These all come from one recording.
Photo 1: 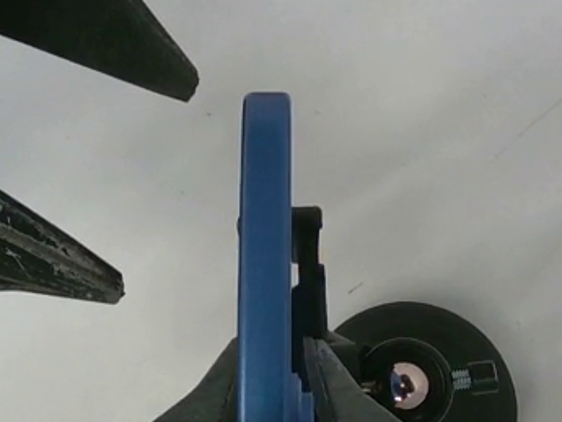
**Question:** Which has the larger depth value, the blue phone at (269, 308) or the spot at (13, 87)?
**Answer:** spot at (13, 87)

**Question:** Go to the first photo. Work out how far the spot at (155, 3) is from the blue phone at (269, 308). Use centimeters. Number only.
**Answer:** 41.4

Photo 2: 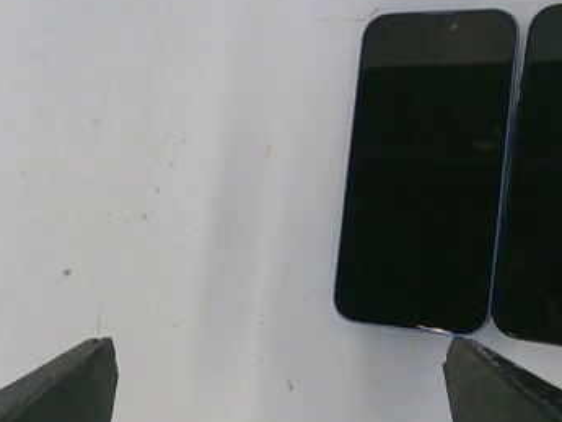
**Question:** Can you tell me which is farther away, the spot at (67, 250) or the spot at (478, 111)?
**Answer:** spot at (67, 250)

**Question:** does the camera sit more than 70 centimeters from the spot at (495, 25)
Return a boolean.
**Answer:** False

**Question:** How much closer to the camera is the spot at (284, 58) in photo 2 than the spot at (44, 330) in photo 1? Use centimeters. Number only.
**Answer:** 6.1

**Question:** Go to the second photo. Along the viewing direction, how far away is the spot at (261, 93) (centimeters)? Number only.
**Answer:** 33.4

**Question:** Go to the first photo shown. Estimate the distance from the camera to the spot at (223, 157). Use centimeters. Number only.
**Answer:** 41.4

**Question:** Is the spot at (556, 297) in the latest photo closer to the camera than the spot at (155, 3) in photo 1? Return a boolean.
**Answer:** True

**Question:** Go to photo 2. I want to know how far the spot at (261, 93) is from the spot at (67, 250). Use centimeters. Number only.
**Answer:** 13.9

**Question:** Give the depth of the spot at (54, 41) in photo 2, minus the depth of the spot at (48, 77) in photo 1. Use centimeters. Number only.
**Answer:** -7.9

